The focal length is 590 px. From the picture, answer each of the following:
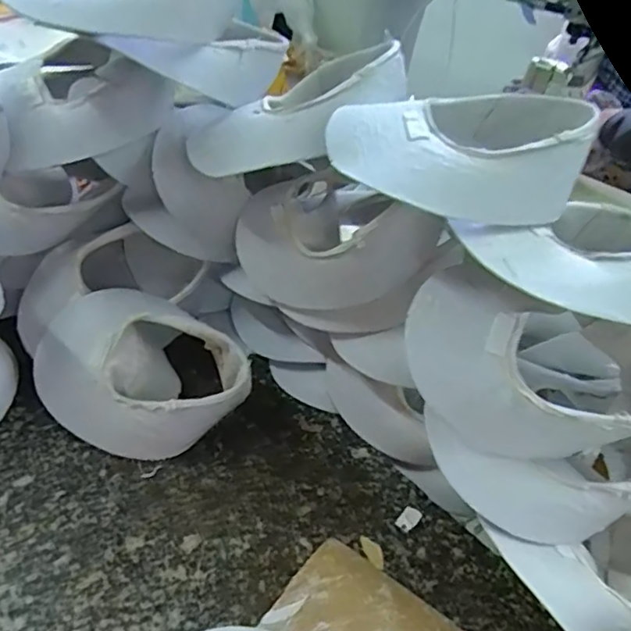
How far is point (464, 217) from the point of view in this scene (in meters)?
0.33

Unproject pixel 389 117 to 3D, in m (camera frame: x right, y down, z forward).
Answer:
(0.044, -0.118, 0.350)

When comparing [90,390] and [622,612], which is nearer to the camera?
[622,612]

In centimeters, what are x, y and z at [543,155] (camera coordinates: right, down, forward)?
(13.0, -9.2, 33.6)

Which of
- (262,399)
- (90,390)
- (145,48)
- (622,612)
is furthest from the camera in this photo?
(262,399)

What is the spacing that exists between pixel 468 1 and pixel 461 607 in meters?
0.61

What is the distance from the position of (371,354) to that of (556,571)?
179 millimetres

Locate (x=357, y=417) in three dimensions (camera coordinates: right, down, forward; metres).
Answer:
(0.034, 0.082, 0.475)

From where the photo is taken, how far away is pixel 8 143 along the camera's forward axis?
0.43 m

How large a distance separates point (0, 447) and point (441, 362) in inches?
12.68

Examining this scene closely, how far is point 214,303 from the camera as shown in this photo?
527mm

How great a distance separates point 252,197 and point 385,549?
280mm

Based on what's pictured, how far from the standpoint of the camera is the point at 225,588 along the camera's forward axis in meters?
0.36

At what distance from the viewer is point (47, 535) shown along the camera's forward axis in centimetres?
37.8

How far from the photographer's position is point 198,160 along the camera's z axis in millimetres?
411

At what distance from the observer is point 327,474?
1.423 ft

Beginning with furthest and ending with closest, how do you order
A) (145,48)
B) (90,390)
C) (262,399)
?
(262,399), (90,390), (145,48)

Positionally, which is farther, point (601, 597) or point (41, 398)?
point (41, 398)

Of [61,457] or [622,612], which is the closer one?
[622,612]

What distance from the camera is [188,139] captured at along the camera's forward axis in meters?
0.43

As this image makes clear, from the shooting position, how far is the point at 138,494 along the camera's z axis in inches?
16.01

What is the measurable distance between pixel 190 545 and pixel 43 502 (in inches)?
4.16

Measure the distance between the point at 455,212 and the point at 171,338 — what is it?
0.30 m
